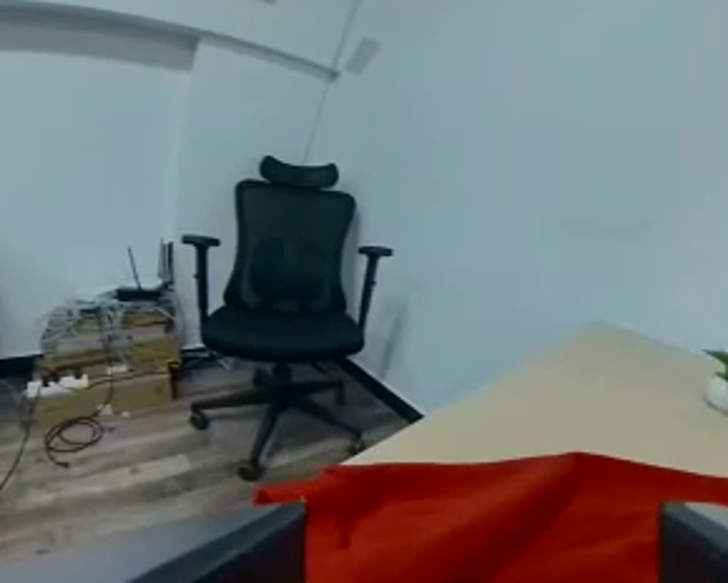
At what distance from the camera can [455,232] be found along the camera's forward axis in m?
1.306

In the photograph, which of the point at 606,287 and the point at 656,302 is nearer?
the point at 656,302

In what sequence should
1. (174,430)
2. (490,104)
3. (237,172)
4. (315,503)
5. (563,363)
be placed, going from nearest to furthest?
(315,503)
(563,363)
(490,104)
(174,430)
(237,172)

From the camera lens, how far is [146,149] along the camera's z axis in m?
1.552

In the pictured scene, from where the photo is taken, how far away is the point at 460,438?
0.905 feet

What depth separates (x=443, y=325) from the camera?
1.376 metres

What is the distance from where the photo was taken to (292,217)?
5.373 feet

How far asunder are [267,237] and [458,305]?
82.1 cm

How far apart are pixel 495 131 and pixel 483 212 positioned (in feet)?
0.890

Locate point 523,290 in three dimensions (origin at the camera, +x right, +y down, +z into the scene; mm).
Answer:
(480, -9, 1086)

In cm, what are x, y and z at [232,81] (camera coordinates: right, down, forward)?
(-59.7, -88.7, 158.9)

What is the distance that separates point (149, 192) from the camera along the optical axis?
1612 mm

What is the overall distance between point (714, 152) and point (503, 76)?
2.369 ft

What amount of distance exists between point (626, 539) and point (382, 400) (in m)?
1.563

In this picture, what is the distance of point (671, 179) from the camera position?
0.713 meters

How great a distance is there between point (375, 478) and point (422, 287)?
4.198ft

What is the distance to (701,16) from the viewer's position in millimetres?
605

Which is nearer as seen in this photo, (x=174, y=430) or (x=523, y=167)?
(x=523, y=167)

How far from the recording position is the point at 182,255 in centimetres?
172.0

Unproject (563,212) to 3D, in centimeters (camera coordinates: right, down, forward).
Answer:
(55.0, -23.8, 96.6)

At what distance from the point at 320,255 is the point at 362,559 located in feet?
4.986

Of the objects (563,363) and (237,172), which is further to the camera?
(237,172)

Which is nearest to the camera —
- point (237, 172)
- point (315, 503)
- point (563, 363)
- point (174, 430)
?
point (315, 503)
